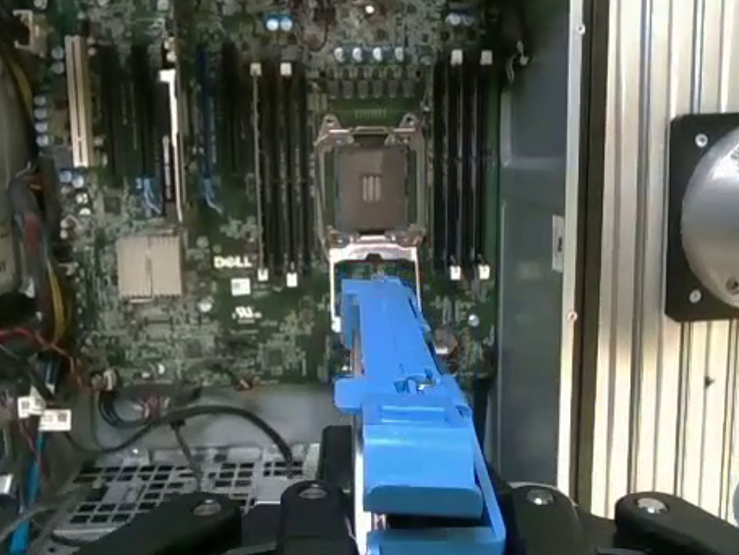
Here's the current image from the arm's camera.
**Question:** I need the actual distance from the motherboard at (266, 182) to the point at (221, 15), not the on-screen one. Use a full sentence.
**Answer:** Taking depth into account, the motherboard at (266, 182) and the point at (221, 15) are 11.7 centimeters apart.

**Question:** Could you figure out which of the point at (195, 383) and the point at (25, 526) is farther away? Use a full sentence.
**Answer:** Between the point at (195, 383) and the point at (25, 526), the object deeper in the scene is the point at (195, 383).

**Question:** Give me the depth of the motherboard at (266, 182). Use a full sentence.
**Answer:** The depth of the motherboard at (266, 182) is 44.9 centimeters.

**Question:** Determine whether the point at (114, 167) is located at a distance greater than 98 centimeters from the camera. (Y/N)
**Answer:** N.

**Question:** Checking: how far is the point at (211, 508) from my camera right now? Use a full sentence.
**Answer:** The z-distance from the camera to the point at (211, 508) is 11.0 centimeters.

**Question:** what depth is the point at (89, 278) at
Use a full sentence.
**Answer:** The point at (89, 278) sits 45.1 centimeters from the camera.

